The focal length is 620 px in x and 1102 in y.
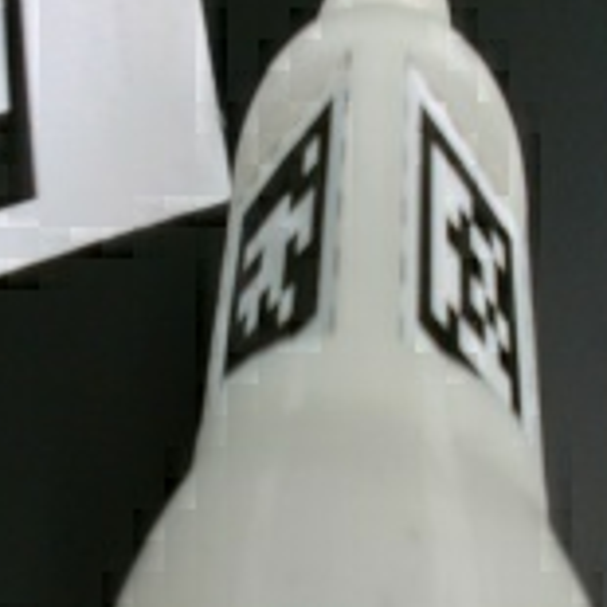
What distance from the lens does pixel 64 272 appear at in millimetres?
161

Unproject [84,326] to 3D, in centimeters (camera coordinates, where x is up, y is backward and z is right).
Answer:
(-0.3, -15.8, -5.6)

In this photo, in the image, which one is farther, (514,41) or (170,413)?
(514,41)

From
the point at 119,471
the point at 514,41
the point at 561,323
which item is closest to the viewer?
the point at 119,471

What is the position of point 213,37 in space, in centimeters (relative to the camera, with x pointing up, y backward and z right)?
(4.4, -18.5, -2.7)

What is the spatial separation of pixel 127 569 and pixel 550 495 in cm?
10.5

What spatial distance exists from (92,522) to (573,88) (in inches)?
6.12

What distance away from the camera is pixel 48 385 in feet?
0.501

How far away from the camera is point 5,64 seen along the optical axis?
17.6cm

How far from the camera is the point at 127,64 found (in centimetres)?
18.0

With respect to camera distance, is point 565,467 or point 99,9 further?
point 99,9

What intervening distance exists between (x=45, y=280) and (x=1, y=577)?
0.044 metres

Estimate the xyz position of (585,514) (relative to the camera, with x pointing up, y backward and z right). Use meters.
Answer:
(-0.030, -0.156, 0.071)

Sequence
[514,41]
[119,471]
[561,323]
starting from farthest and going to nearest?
1. [514,41]
2. [561,323]
3. [119,471]

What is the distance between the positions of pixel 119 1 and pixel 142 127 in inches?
1.06

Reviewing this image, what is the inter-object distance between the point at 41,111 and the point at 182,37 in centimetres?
4.1

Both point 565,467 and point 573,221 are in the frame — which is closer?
point 565,467

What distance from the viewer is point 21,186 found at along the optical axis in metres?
0.166

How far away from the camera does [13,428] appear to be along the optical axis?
14.9 cm

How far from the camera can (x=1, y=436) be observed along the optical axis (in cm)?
14.8

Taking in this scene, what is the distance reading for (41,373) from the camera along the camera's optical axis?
0.153 meters

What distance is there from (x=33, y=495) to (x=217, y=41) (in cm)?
8.9

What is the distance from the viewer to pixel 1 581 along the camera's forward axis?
0.458 feet
